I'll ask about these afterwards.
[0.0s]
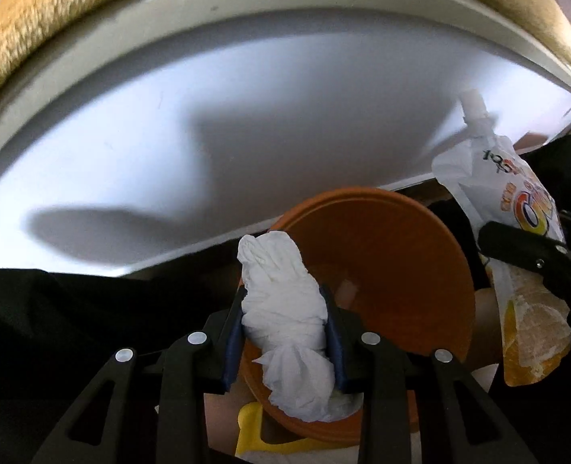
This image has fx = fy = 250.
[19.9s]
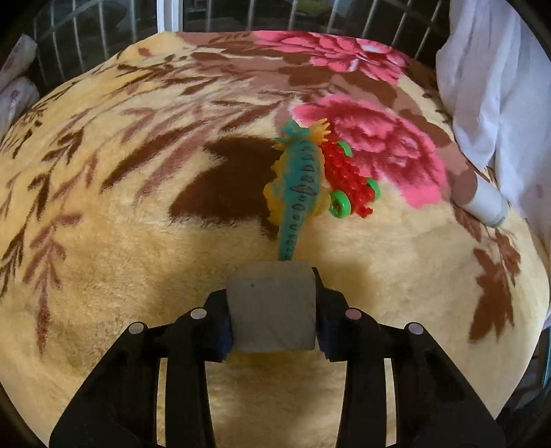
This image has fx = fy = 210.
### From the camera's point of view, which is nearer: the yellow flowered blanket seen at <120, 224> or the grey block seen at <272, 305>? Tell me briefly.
The nearer one is the grey block.

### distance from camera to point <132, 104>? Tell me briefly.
Maybe 6.9 inches.

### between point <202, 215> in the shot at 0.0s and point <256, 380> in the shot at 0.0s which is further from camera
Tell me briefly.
Point <202, 215> in the shot at 0.0s is the more distant one.

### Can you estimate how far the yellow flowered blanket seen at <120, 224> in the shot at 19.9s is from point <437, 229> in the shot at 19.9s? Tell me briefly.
It's about 10.4 inches.

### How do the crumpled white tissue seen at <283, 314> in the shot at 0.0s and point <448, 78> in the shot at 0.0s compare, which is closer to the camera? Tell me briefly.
The crumpled white tissue seen at <283, 314> in the shot at 0.0s is closest.

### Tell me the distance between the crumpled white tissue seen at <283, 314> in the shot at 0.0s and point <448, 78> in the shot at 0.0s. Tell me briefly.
It's about 9.3 inches.

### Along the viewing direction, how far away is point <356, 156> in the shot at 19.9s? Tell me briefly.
I'd say 7.0 inches.

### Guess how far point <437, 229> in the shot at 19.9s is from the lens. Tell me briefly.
About 6.2 inches from the camera.

